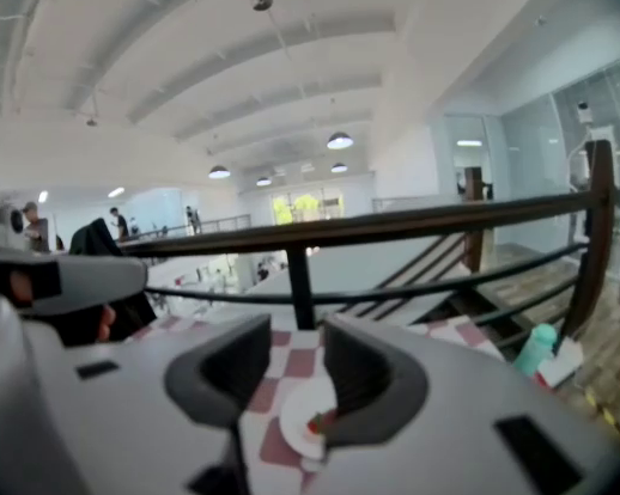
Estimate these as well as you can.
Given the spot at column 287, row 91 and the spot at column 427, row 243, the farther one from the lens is the spot at column 287, row 91.
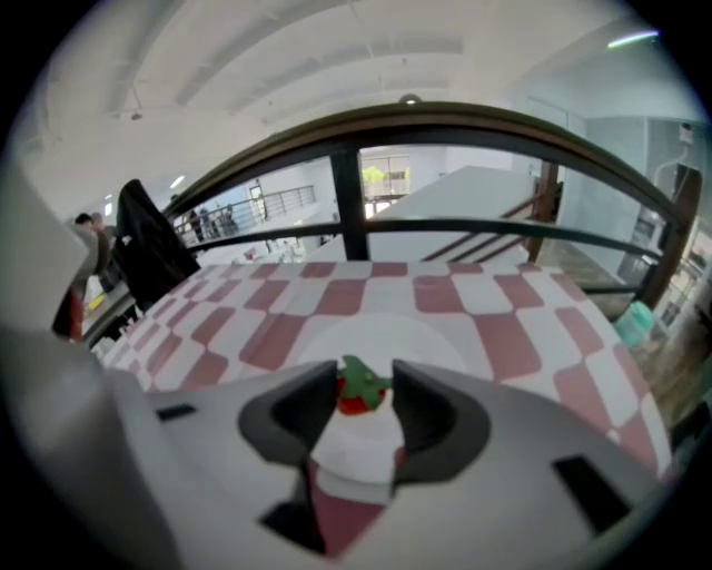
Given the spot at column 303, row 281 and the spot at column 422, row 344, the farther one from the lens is the spot at column 303, row 281.
